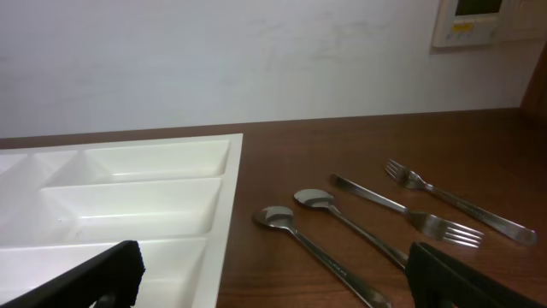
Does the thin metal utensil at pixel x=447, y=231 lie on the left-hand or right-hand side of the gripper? Right
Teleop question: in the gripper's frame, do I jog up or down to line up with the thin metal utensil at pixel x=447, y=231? Down
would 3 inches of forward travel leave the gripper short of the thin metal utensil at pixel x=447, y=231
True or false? True
